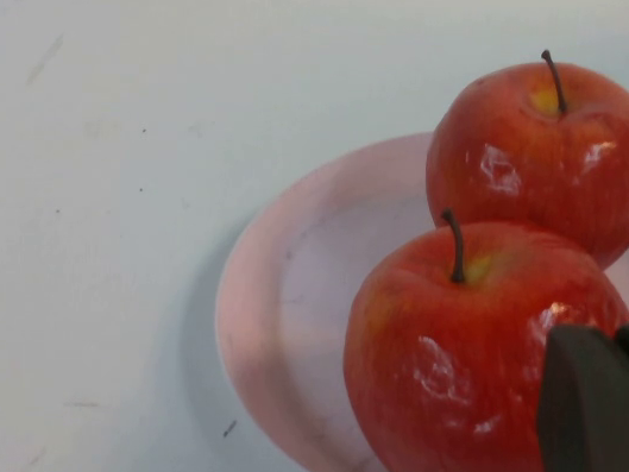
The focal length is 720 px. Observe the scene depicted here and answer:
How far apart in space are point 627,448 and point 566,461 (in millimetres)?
25

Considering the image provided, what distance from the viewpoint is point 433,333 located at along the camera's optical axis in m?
0.174

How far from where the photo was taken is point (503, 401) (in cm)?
16.4

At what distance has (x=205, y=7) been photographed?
0.472 metres

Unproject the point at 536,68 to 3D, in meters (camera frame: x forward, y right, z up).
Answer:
(0.249, 0.077, 0.058)

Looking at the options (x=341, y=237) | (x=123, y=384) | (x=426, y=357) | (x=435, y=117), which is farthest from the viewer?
(x=435, y=117)

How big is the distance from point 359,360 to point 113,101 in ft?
0.890

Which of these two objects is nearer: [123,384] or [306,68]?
[123,384]

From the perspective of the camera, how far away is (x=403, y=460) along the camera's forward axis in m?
0.181

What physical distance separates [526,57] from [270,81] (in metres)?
0.143

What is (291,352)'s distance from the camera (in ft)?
0.891

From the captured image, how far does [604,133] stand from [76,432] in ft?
0.681

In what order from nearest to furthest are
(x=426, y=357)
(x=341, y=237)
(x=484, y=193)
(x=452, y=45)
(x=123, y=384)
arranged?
(x=426, y=357) < (x=484, y=193) < (x=123, y=384) < (x=341, y=237) < (x=452, y=45)

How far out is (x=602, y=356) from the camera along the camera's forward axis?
98 mm

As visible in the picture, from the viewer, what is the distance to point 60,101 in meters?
0.410

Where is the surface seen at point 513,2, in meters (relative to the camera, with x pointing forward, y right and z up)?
(0.442, 0.123, 0.144)

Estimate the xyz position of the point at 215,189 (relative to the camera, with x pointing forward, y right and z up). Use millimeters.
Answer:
(345, -47, 22)

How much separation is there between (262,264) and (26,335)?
0.328ft

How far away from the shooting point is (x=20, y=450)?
0.858ft

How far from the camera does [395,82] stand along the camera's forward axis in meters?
0.394

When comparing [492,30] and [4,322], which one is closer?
[4,322]

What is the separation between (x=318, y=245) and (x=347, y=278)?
0.075ft

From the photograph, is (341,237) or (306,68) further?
(306,68)
